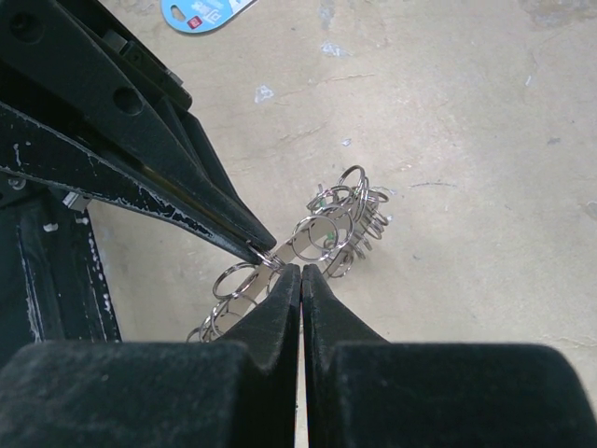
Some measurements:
Seen from the camera, point (x=160, y=261) lies at a depth of 330 mm.
distance from point (x=104, y=314) to point (x=64, y=26) is roughly 262 mm
With point (x=64, y=26) set to zero depth, point (x=104, y=314) sits at 211 mm.
Of point (x=91, y=229) and point (x=350, y=328), nearest the camera position is point (x=350, y=328).
